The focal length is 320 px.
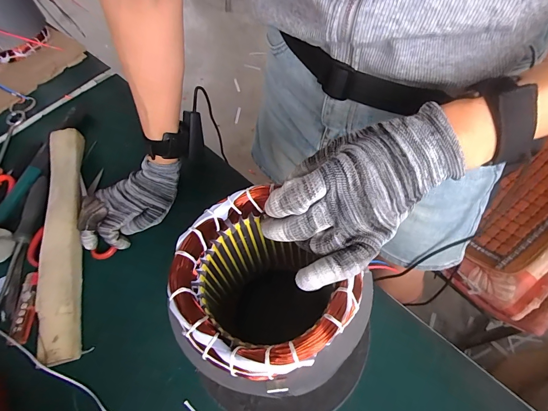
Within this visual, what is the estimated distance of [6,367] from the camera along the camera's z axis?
362 mm

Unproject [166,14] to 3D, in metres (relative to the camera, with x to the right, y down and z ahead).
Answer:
(-0.106, -0.188, 0.311)

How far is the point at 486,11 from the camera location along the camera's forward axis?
0.687ft

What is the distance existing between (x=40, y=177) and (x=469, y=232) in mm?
630

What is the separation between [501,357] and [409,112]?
3.324ft

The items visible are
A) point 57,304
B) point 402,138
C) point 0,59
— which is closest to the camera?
point 402,138

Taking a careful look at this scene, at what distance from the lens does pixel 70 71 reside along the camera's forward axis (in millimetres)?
625

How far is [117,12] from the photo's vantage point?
0.986ft

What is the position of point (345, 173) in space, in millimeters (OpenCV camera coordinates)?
(46, -20, 201)

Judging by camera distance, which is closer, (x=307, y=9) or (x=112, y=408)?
(x=307, y=9)

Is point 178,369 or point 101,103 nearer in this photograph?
point 178,369

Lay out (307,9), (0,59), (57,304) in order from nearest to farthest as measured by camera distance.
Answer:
(307,9)
(57,304)
(0,59)

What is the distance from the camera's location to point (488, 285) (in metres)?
0.566

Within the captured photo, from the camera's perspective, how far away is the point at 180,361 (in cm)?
36.0

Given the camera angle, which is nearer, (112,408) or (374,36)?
(374,36)

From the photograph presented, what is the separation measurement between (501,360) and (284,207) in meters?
1.116

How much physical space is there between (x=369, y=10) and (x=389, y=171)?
11.7 centimetres

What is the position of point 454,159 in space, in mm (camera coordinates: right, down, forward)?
(122, -31, 214)

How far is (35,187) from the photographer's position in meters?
0.472

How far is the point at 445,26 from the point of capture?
0.721 ft

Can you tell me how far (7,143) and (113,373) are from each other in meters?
0.437

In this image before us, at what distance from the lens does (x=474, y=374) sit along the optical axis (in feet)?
1.072

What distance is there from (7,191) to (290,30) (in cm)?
48.0
